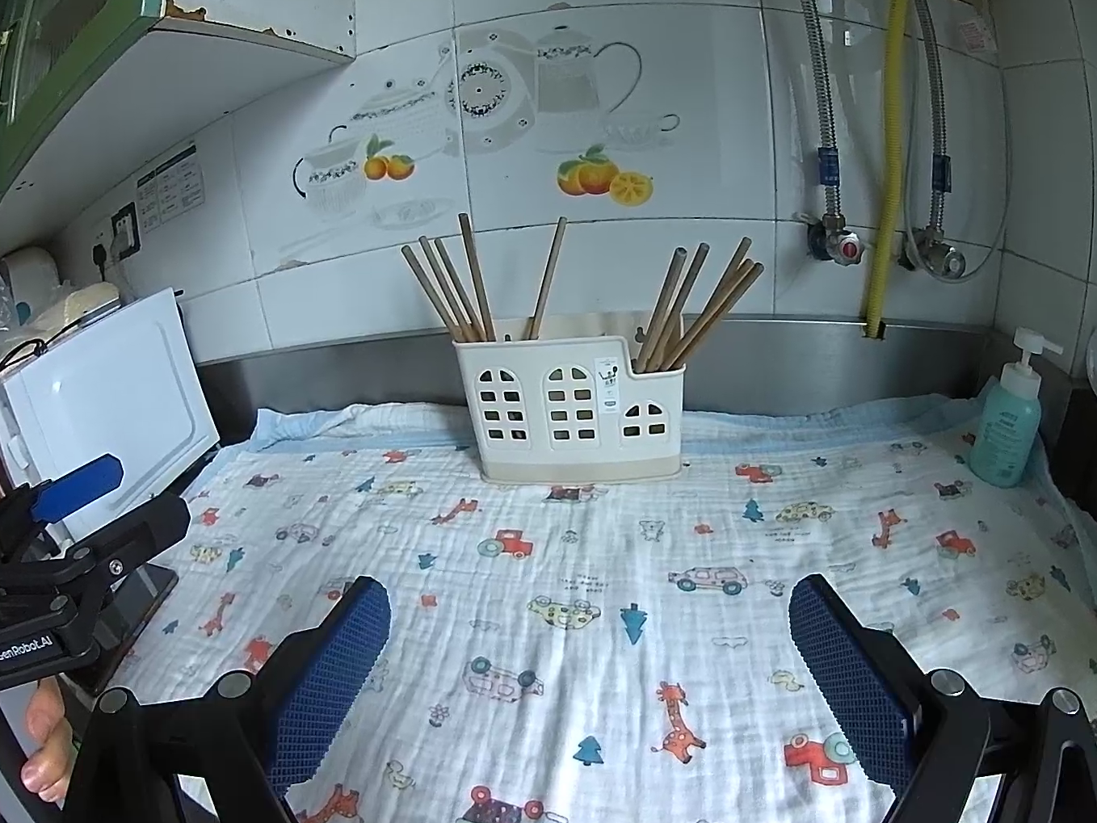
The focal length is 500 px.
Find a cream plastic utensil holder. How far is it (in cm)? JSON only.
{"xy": [562, 411], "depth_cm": 42.8}
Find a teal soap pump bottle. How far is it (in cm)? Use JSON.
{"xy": [1011, 411], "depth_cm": 35.7}
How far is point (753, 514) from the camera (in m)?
0.404
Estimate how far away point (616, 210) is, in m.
0.489
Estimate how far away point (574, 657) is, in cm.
29.5
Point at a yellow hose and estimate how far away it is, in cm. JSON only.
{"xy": [872, 287], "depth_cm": 48.2}
